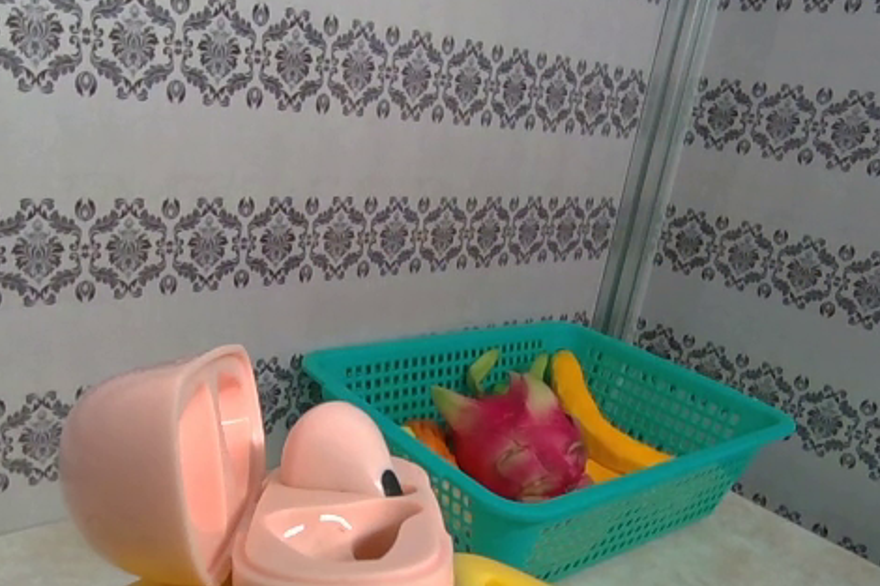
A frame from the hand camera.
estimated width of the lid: 2.0 centimetres
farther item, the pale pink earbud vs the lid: the pale pink earbud
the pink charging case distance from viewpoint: 7.3 centimetres
